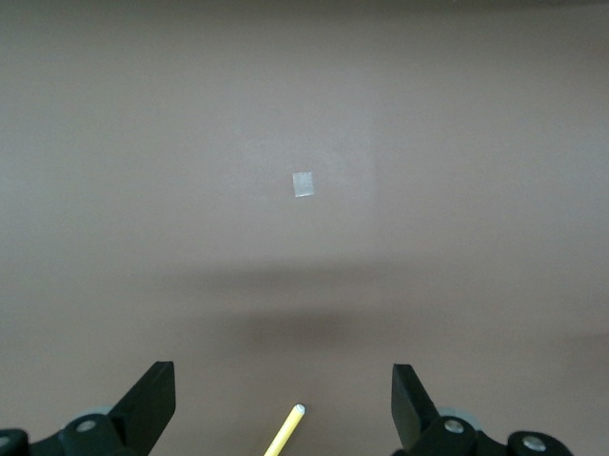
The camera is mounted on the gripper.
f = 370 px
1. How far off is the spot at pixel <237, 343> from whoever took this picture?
Roughly 48.7 centimeters
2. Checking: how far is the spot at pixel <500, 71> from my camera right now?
Roughly 46.5 centimeters
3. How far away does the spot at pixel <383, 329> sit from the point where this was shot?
Roughly 48.9 centimeters
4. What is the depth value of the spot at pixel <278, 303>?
Roughly 48.4 centimeters
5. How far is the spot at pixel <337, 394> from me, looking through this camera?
Roughly 49.4 centimeters
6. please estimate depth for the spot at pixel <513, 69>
Roughly 46.5 centimeters
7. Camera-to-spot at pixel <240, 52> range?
Roughly 45.8 centimeters
